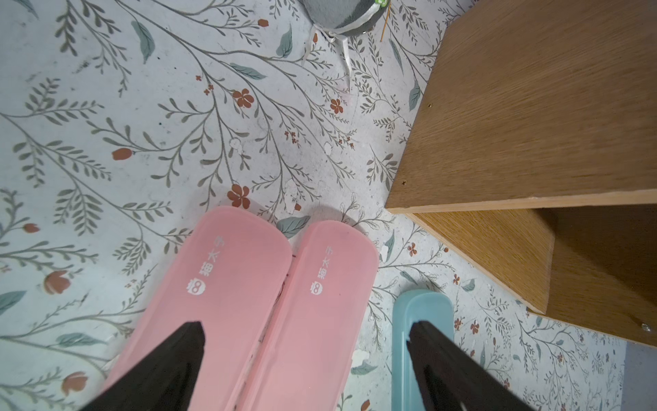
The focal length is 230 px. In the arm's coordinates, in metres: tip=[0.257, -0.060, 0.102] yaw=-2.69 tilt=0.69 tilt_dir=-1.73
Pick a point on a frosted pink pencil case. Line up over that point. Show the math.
Frosted pink pencil case: at (220, 287)
Going straight down, the gripper lands at: (266, 285)
Offset right in the picture ≈ -0.031 m
Offset up in the picture ≈ 0.002 m
Picture right, in the arm's axes = (cos(yaw), sin(yaw)) = (cos(-2.69), sin(-2.69)) = (-0.900, -0.436)
Picture up, in the arm's axes = (-sin(yaw), cos(yaw)) = (0.436, -0.900)
Move = offset right × picture right + offset up × picture up = -0.031 × (-0.900, -0.436) + 0.002 × (0.436, -0.900) = (0.029, 0.012) m
Target = tip + move = (0.257, -0.060) + (0.029, 0.012) = (0.286, -0.048) m
Length of the move = √(0.029² + 0.012²) = 0.031 m
Already lined up (within 0.02 m)? 0.031 ≥ 0.02, so no
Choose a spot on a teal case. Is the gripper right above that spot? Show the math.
Teal case: at (418, 304)
Going straight down, the gripper lands at: (266, 285)
Offset right in the picture ≈ 0.159 m
Offset up in the picture ≈ -0.037 m
Picture right, in the arm's axes = (cos(yaw), sin(yaw)) = (cos(-2.69), sin(-2.69)) = (-0.900, -0.436)
Picture up, in the arm's axes = (-sin(yaw), cos(yaw)) = (0.436, -0.900)
Move = offset right × picture right + offset up × picture up = 0.159 × (-0.900, -0.436) + (-0.037) × (0.436, -0.900) = (-0.159, -0.036) m
Target = tip + move = (0.257, -0.060) + (-0.159, -0.036) = (0.098, -0.096) m
Length of the move = √((-0.159)² + (-0.036)²) = 0.163 m
Lined up (within 0.02 m)? 0.163 ≥ 0.02, so no
